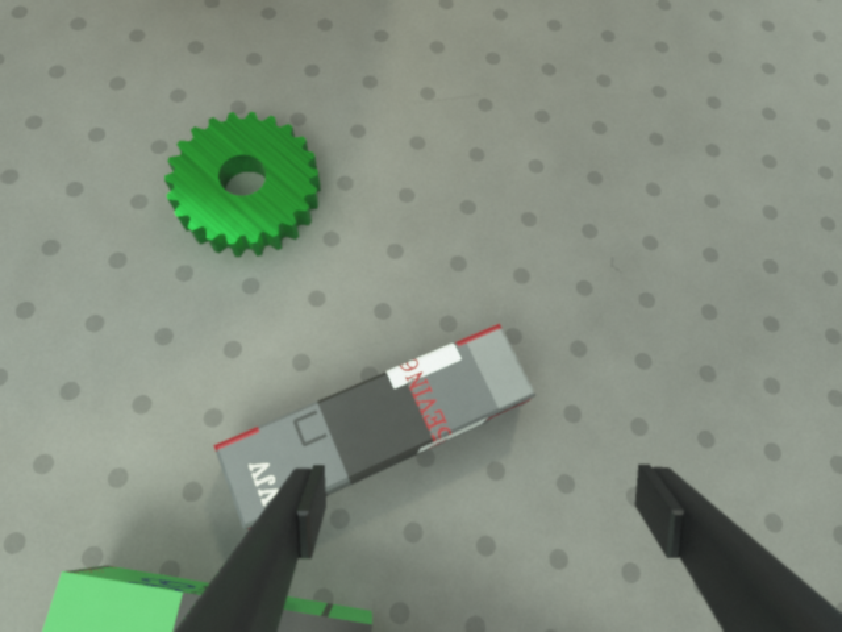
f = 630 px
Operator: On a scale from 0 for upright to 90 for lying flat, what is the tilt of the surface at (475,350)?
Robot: 90°.
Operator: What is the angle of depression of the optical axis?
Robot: 71°.
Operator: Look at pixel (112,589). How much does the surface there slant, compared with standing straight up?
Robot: 89°.
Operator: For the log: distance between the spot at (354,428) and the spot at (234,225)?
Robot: 0.060 m.
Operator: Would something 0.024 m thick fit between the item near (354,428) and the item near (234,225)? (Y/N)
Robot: Y.
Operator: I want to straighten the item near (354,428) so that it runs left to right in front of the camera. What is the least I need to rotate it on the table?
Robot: 25°.
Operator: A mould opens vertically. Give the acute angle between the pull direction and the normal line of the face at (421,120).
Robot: 0°.
